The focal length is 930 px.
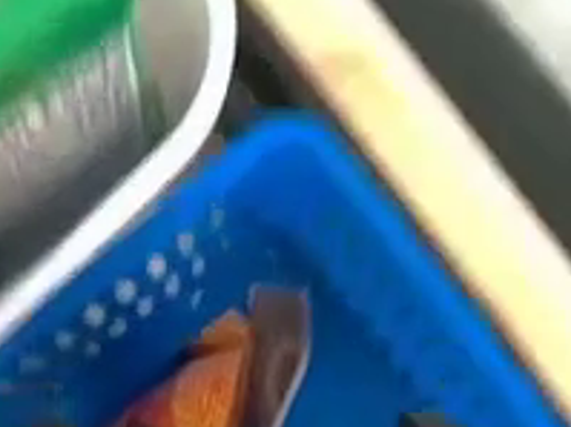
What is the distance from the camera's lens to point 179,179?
6.30 inches

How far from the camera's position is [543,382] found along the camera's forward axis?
21.2cm

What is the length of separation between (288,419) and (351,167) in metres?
0.074

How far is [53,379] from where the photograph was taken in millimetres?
186

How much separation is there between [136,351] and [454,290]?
0.241ft

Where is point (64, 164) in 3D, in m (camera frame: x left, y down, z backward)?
(0.030, -0.007, -0.126)

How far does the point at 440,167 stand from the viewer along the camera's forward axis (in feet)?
0.703

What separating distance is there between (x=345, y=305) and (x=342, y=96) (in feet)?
0.156

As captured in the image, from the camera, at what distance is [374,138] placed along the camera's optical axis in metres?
0.213

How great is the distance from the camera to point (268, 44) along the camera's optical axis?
0.661ft

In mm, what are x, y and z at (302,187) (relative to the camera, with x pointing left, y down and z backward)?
(-3, -4, -170)

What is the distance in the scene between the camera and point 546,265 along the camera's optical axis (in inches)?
8.45

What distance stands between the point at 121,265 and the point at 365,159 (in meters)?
0.076

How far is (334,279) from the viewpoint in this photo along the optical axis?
19.3cm

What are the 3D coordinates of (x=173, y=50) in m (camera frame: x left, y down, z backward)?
(0.016, -0.022, -0.131)

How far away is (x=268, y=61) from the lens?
201 millimetres

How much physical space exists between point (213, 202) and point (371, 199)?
2.6 centimetres

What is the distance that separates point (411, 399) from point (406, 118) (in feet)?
0.203
